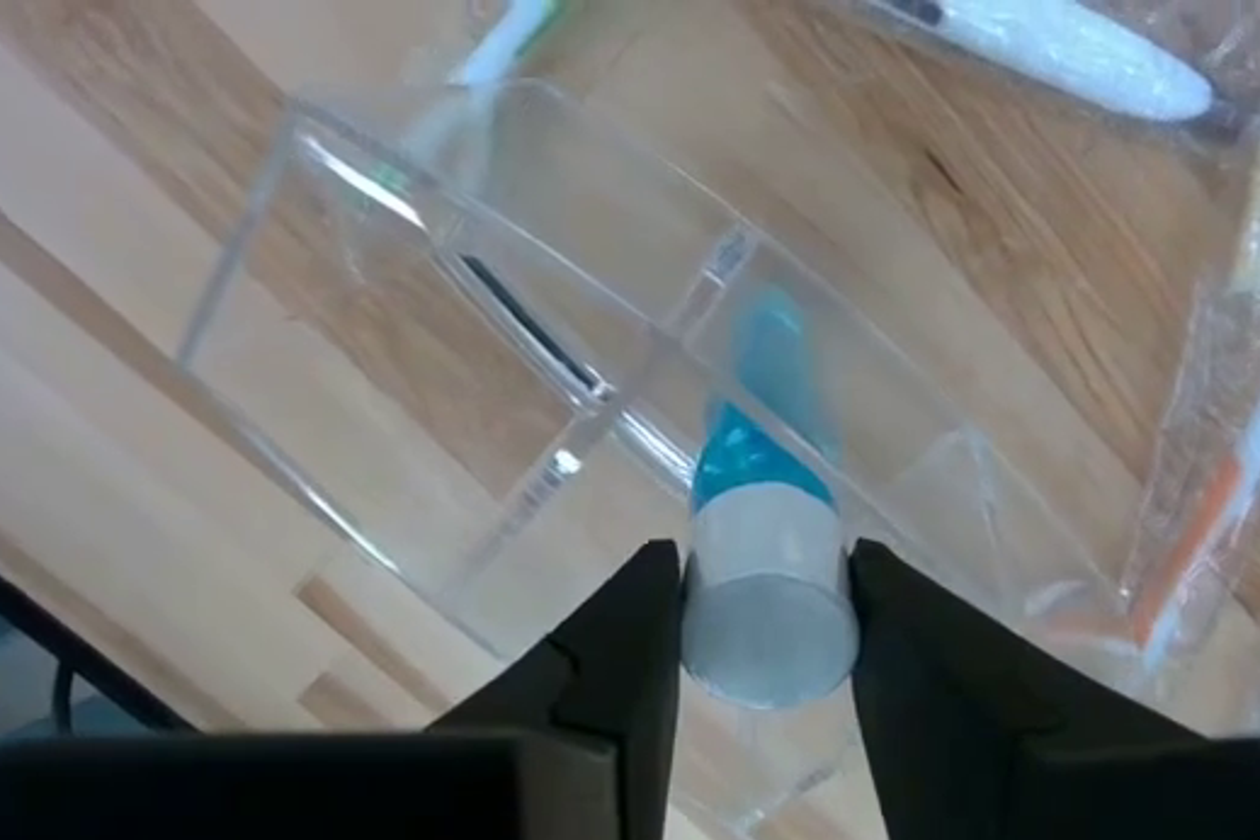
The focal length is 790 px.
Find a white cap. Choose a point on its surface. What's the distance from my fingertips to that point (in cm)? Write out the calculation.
Where the fingertips would meet: pixel (763, 576), depth: about 10.9 cm
White cap: pixel (770, 630), depth: about 9.1 cm
Forward = object depth - fingertip depth = 9.1 - 10.9 = -1.8 cm
Right of the fingertips: about -0.1 cm
Down from the fingertips: about 0.3 cm
Total distance = sqrt(forward^2 + right^2 + down^2) = sqrt((-1.8)^2 + (-0.1)^2 + 0.3^2) = 1.8 cm
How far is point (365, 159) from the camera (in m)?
0.184
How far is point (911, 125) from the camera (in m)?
0.156
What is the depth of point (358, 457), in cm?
22.5
